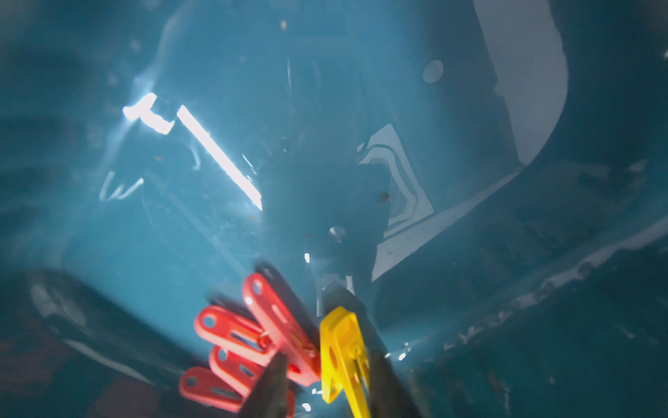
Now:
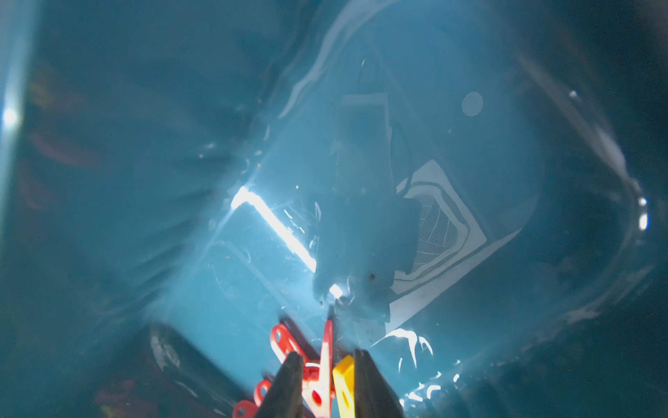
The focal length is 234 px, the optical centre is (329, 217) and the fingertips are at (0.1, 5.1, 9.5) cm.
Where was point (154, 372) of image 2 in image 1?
[43, 334]
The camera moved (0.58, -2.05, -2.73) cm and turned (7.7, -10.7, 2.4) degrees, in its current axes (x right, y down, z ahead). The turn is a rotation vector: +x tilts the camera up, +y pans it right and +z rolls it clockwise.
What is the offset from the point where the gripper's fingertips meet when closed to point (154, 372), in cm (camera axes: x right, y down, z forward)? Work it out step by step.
In image 1: (43, 334)
Lens distortion: small
Corrected for the turn = (43, 334) rotated by (-7.7, 10.7, -2.4) degrees = (122, 360)
Parallax in x = 122 - 154 = -32 px
Pixels from centre = 122 - 329 = -207 px
Depth = (focal length * move right - pixels from centre * move ahead) / parallax = (234 * 0.58 - (-207) * (-2.73)) / (-32) = (135.72 - 565.11) / (-32) = -429.39 / (-32) = 13.4 cm
Right of the camera ≈ -10.0 cm
Down from the camera ≈ 8.3 cm
From the fingertips = (right, down, depth) - fingertips = (-10.0, 8.3, 13.4) - (0.1, 5.1, 9.5) = (-10.1, 3.2, 3.9) cm
Would the fingertips close on that exact spot? no
